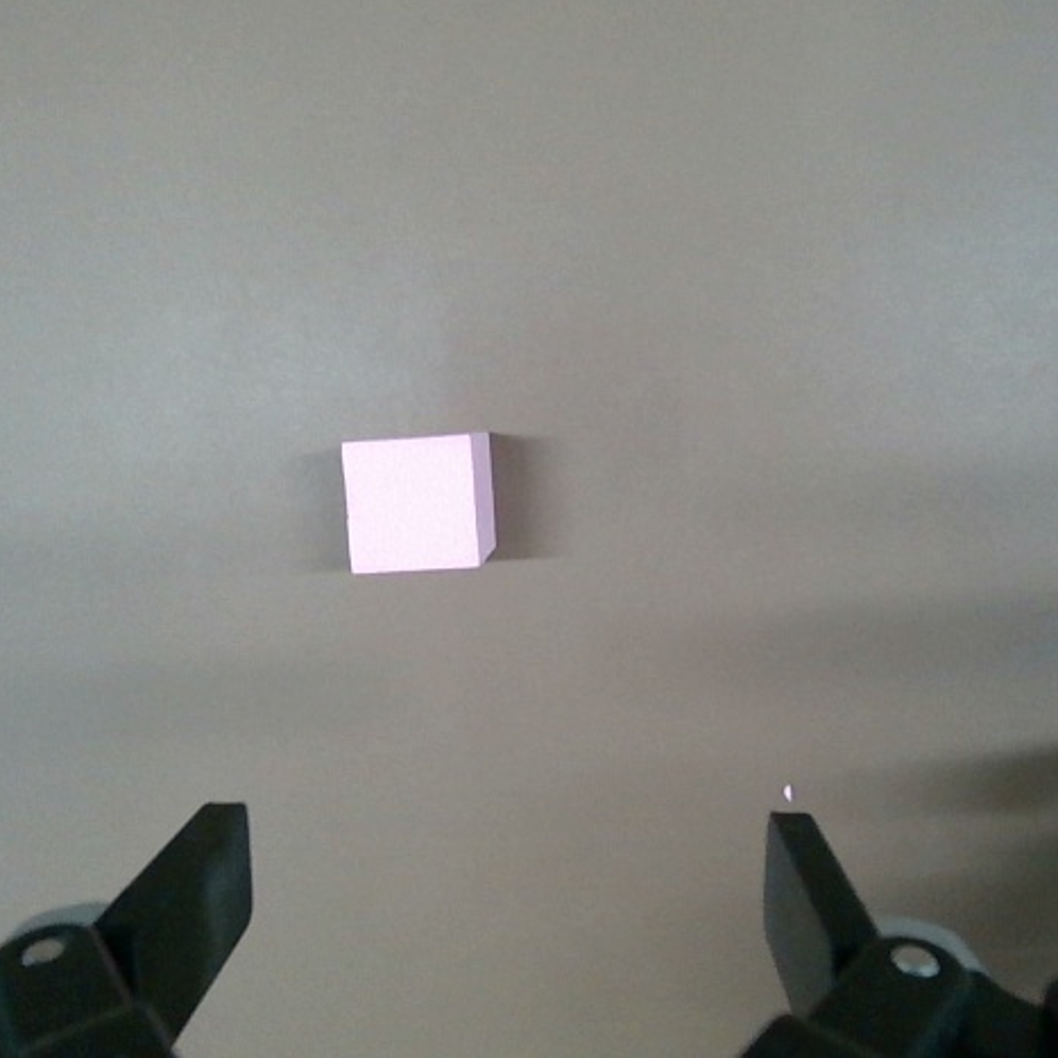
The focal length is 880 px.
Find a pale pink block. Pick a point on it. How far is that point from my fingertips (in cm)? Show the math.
Where the fingertips would meet: pixel (509, 855), depth ≈ 16.4 cm
Pale pink block: pixel (417, 492), depth ≈ 39.7 cm
Ahead = object depth - fingertip depth = 39.7 - 16.4 = 23.3 cm
Right of the fingertips ≈ -5.6 cm
Down from the fingertips ≈ -7.6 cm
Straight-line distance = √(ahead² + right² + down²) = √(23.3² + (-5.6)² + (-7.6)²) = 25.1 cm
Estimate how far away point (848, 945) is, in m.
0.114
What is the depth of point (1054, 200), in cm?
42.9
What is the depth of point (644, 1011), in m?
0.487
